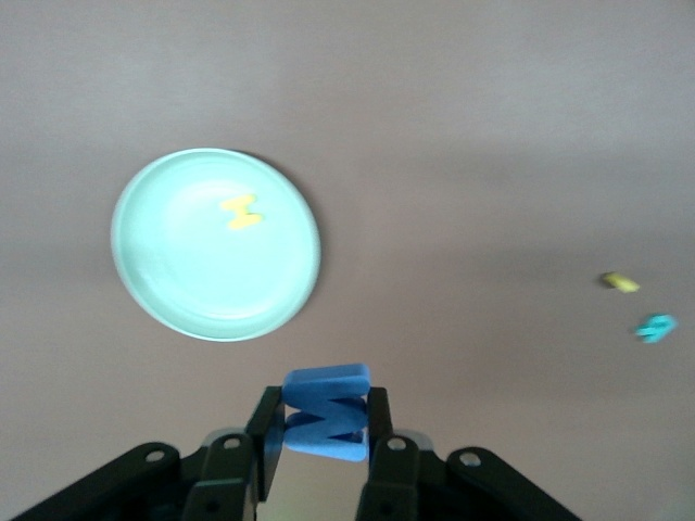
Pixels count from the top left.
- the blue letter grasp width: 2.6 cm.
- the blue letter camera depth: 14.3 cm.
